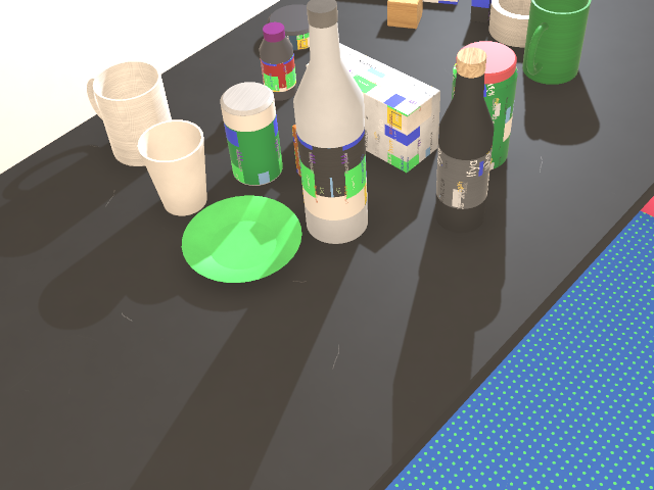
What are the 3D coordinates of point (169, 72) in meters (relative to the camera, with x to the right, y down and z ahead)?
(-0.241, -0.263, 1.297)

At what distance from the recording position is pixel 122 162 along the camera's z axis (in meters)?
1.156

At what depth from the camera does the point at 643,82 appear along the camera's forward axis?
1.209m

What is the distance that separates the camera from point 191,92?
1.259 meters

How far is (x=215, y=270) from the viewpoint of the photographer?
996 mm

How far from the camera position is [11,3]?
4.536 ft

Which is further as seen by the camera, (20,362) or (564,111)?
(564,111)

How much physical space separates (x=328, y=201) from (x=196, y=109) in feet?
1.136

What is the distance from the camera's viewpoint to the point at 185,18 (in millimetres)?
1685

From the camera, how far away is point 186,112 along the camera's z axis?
48.24 inches

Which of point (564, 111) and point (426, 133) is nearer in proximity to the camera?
point (426, 133)

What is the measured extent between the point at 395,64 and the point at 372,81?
7.76 inches

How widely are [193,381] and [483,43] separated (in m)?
0.526

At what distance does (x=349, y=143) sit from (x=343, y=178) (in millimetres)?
47

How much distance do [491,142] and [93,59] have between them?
895 mm

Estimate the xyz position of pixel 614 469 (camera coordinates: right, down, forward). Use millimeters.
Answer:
(547, 427, 1639)

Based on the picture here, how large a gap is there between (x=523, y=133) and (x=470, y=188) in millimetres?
216

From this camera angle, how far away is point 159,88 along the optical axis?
1.099 meters

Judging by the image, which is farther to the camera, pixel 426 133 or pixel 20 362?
pixel 426 133

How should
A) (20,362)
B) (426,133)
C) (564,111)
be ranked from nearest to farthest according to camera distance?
(20,362), (426,133), (564,111)

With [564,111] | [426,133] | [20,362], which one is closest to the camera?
[20,362]

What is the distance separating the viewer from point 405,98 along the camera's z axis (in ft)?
3.488

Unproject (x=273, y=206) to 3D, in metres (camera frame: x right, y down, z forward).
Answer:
(-0.067, -0.048, 1.058)
